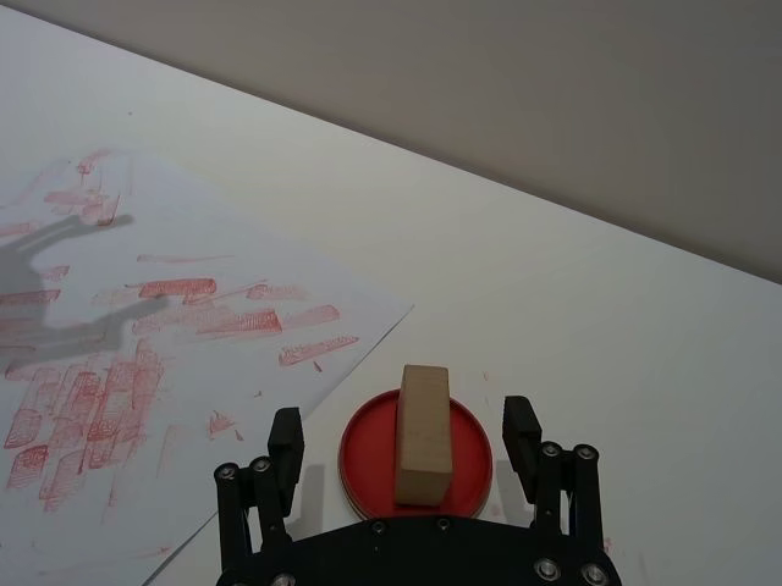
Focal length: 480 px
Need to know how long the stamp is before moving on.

Roughly 2 inches at its longest.

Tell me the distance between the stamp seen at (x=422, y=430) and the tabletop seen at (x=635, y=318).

About 7 inches, straight-line.

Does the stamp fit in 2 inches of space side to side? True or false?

true

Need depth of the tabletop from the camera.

I'd say 11 inches.

